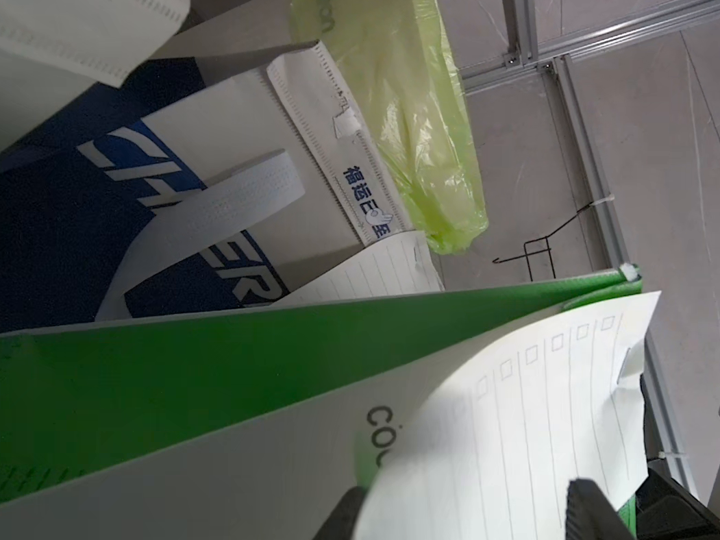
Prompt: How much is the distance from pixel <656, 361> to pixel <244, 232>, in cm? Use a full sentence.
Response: From pixel <656, 361> to pixel <244, 232> it is 62.8 cm.

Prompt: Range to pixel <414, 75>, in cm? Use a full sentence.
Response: From the look of it, pixel <414, 75> is 32.9 cm from the camera.

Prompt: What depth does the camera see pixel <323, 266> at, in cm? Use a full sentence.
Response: Pixel <323, 266> has a depth from the camera of 30.7 cm.

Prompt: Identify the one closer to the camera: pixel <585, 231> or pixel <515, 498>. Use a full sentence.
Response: Between pixel <585, 231> and pixel <515, 498>, the one more in the foreground is pixel <515, 498>.

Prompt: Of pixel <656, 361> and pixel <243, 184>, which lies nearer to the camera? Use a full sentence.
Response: Measured from the camera, the closer of pixel <656, 361> and pixel <243, 184> is pixel <243, 184>.

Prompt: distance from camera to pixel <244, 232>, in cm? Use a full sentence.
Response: Pixel <244, 232> appears at a camera distance of 29.0 cm.

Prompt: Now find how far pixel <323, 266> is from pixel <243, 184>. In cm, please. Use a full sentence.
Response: The distance of pixel <243, 184> from pixel <323, 266> is about 7.2 cm.

